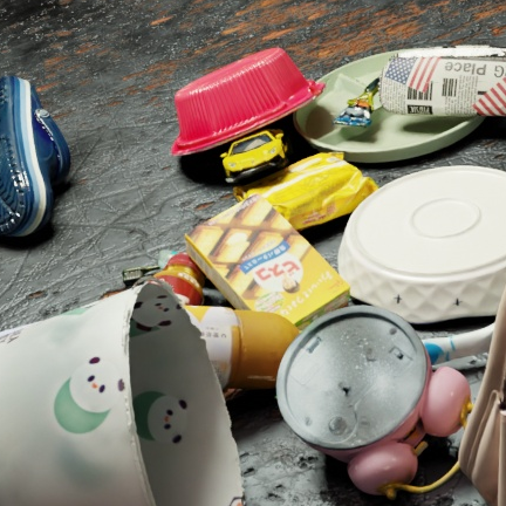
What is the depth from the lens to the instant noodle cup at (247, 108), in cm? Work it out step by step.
Opposite edges: (171, 153), (323, 84)
True span parallel to the image plane ≈ 18.8 cm
Apparent span = √((323 - 171)² + (153 - 84)²) = 167 px
Focal length ≈ 1070 px
Distance from the camera = focal length × true span / apparent span = 1070 × 18.8 / 167 = 120.5 cm
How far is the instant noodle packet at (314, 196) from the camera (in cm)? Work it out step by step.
Opposite edges: (234, 193), (377, 187)
True span parallel to the image plane ≈ 14.6 cm
Apparent span = √((377 - 234)² + (193 - 187)²) = 143 px
Distance from the camera = focal length × true span / apparent span = 1070 × 14.6 / 143 = 109.2 cm
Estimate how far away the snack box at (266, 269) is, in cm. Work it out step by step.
Opposite edges: (215, 215), (313, 319)
True span parallel to the image plane ≈ 13.0 cm
Apparent span = √((313 - 215)² + (319 - 215)²) = 143 px
Distance from the camera = focal length × true span / apparent span = 1070 × 13.0 / 143 = 97.3 cm
